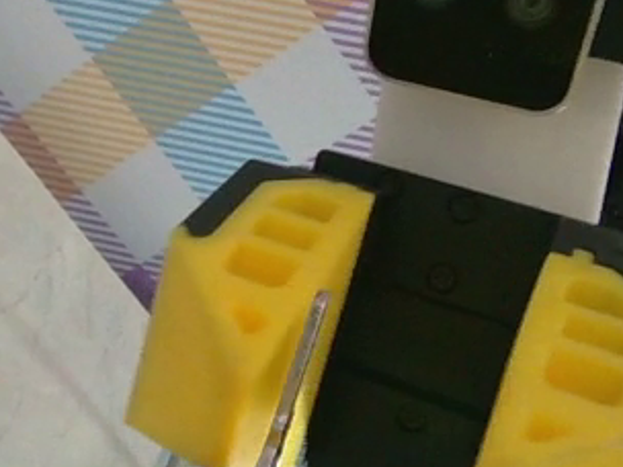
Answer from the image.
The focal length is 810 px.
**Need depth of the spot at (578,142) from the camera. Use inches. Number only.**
7

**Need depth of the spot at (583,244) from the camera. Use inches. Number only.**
6

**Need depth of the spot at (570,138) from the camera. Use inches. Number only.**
7

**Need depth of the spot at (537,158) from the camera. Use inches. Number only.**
7

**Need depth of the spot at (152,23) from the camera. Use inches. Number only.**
25

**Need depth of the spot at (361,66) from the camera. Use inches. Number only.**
25

